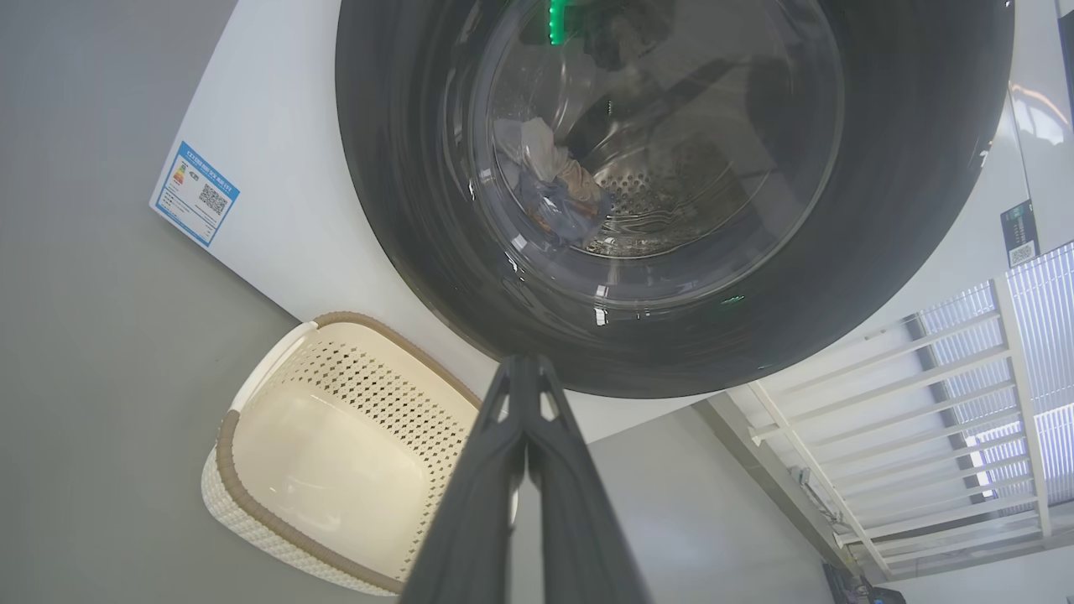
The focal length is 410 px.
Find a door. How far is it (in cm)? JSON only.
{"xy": [905, 210], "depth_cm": 29.3}
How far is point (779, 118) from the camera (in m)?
0.317
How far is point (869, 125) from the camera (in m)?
0.279
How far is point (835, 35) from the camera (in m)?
0.260
